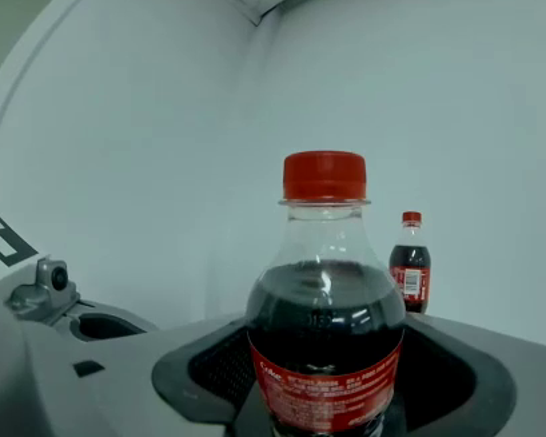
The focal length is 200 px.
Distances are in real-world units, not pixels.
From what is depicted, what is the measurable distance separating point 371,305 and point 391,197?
18.25 inches

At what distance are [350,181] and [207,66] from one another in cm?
117.9

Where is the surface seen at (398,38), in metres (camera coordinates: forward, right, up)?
(0.465, 0.401, 0.653)

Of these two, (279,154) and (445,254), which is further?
(279,154)

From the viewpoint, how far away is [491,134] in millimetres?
267

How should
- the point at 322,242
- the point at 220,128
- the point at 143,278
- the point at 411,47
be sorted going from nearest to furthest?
the point at 322,242 < the point at 411,47 < the point at 143,278 < the point at 220,128

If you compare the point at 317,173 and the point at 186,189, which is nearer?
the point at 317,173

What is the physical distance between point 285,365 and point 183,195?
889 millimetres

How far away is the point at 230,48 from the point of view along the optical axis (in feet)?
3.182

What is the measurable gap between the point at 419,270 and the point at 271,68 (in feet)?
3.605

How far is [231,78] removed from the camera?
99.5 centimetres

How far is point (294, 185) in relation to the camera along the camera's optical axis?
0.079 m

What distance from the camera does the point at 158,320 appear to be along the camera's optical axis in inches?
29.78

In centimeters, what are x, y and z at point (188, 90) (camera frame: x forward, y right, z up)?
(84.4, -41.6, 57.9)

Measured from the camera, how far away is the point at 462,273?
29.7cm

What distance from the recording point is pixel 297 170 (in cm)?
7.9

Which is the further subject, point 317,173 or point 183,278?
point 183,278

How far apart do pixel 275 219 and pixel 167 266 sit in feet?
1.602

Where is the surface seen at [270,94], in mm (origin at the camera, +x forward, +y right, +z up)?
(854, -35, 572)

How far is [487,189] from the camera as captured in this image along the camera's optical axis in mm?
274

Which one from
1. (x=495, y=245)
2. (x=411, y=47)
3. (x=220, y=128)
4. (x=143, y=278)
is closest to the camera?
(x=495, y=245)

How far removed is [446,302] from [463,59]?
68.3 cm

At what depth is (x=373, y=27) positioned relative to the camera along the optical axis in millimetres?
543
